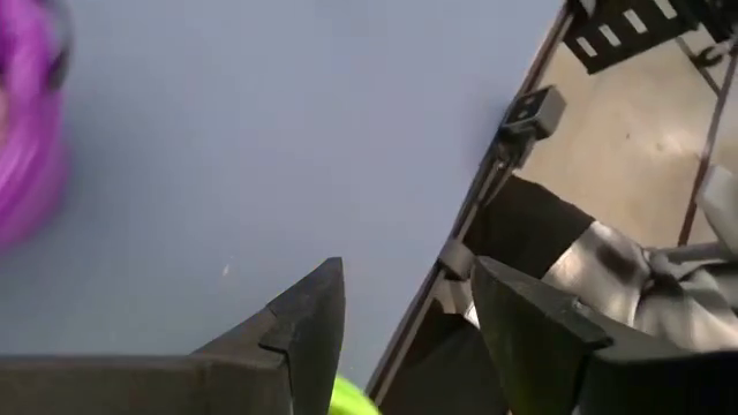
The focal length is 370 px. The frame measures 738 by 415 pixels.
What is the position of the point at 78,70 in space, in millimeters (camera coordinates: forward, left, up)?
(235, 187, 89)

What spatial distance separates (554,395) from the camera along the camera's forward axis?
0.208ft

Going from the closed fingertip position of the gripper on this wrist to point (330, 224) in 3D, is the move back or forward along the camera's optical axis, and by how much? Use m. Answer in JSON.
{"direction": "forward", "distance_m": 0.185}

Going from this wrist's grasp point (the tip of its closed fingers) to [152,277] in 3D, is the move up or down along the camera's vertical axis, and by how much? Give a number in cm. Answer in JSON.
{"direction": "down", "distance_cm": 2.4}

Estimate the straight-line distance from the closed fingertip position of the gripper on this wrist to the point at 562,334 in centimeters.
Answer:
5.2

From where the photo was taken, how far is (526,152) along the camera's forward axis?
341 millimetres

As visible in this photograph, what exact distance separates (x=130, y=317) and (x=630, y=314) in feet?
2.244

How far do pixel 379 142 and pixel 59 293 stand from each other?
24.3 centimetres

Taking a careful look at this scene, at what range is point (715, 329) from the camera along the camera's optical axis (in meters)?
0.533

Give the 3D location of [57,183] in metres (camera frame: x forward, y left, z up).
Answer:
(0.210, 0.179, 0.016)

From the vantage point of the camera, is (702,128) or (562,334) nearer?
(562,334)

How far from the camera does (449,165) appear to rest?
1.146ft

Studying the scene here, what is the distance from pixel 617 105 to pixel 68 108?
2224 millimetres

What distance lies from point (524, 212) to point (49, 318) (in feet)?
2.188

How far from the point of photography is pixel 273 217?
27.7 cm

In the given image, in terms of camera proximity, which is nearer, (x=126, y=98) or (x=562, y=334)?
(x=562, y=334)

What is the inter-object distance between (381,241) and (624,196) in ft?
6.386

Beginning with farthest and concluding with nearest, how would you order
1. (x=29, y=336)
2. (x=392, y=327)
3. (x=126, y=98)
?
(x=392, y=327)
(x=126, y=98)
(x=29, y=336)

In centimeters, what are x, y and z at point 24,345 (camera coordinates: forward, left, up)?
(20.9, 19.6, -7.6)

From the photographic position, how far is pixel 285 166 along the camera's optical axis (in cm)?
28.5

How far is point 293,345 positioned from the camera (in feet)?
0.199

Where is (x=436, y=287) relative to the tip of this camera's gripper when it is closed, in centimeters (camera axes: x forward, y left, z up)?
(21.9, -4.7, -4.8)

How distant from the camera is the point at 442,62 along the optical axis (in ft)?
1.180

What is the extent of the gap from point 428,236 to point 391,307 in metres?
0.069

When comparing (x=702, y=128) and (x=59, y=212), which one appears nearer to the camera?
(x=59, y=212)

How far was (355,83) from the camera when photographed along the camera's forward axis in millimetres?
318

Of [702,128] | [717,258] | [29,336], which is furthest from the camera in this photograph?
[702,128]
